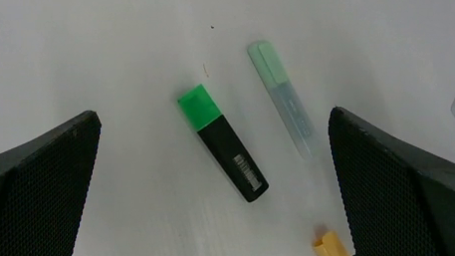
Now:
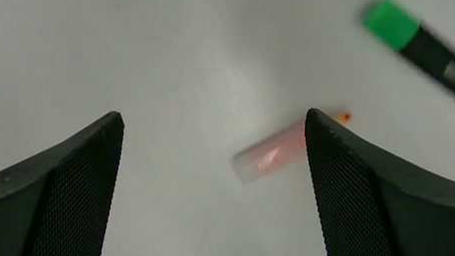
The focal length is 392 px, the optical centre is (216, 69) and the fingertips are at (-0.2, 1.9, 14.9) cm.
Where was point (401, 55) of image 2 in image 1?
[199, 137]
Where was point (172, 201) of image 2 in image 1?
out of view
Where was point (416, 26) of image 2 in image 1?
[219, 113]
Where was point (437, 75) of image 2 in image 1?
[225, 161]
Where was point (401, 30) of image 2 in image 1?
[206, 113]
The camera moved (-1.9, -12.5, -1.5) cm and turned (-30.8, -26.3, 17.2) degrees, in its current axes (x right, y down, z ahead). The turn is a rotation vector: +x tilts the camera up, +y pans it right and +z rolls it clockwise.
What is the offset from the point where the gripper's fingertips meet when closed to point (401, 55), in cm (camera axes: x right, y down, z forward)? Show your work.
In image 1: (199, 137)
Lens distortion: small
Without the rotation = (199, 137) rotated by (30.8, 26.3, -17.2) degrees = (385, -115)
Shift in y = -115 − 55 = -170 px
Pixels from centre = -115 − 69 = -184 px
Depth = (focal length × move down − pixels from centre × move ahead) / shift = (392 × (-12.5) − (-184) × (-1.5)) / (-170) = (-4900 − 276) / (-170) = -5176 / (-170) = 30.4 cm
Right of the camera ≈ 14.6 cm
Down from the camera ≈ -1.1 cm
Offset = (right, down, depth) − fingertips = (14.6, -1.1, 30.4) − (-0.2, 1.9, 14.9) = (14.8, -3.0, 15.5) cm
Would closing now pinch that exact spot? no
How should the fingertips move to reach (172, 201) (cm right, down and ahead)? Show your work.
In image 1: out of view, so can't triangulate
Depth by eye ≈ 35.5 cm
Right of the camera ≈ -3.9 cm
Down from the camera ≈ 12.1 cm
Offset = (right, down, depth) − fingertips = (-3.9, 12.1, 35.5) − (-0.2, 1.9, 14.9) = (-3.7, 10.2, 20.6) cm
Would closing now pinch that exact spot? no
